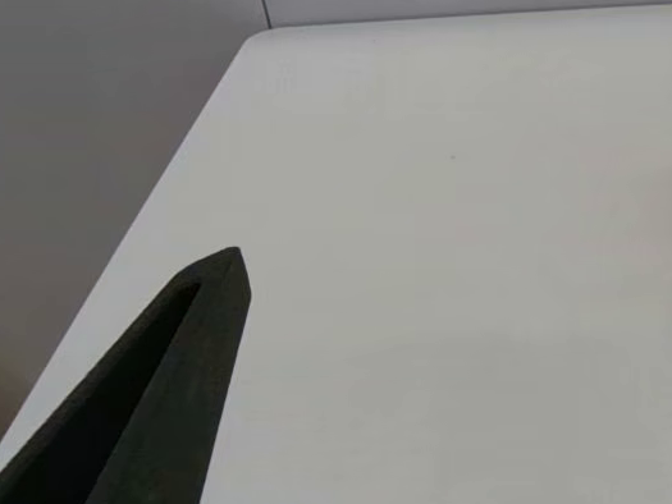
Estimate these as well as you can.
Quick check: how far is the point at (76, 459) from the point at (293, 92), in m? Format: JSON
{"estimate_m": 0.578}
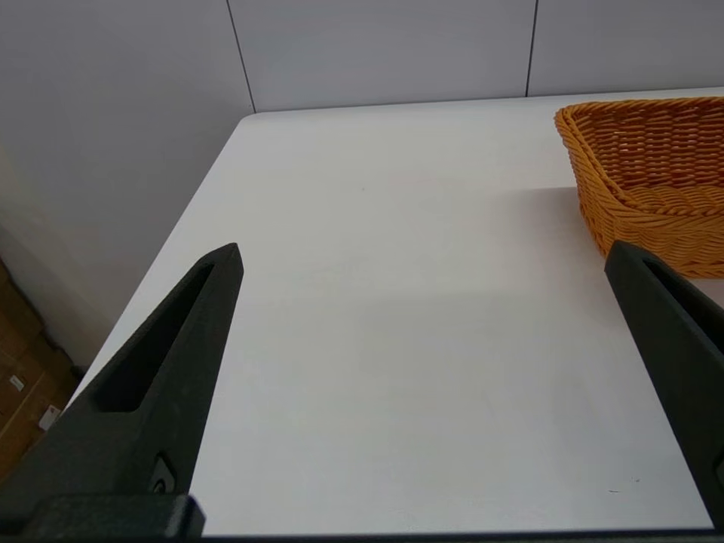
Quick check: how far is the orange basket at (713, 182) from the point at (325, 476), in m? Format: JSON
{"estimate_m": 0.466}
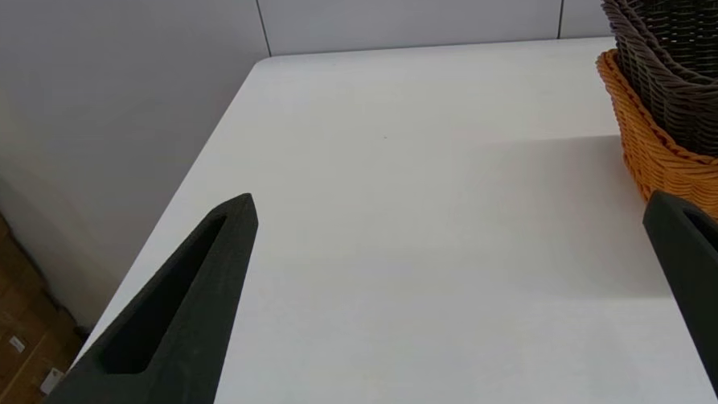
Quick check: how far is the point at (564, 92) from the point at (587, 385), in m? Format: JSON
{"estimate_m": 0.382}
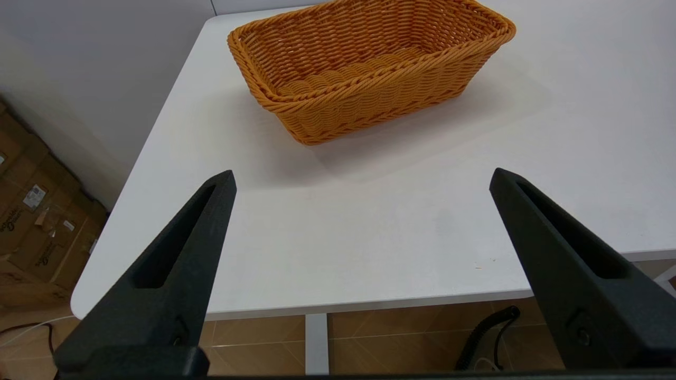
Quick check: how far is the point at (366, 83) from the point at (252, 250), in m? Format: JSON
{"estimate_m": 0.190}
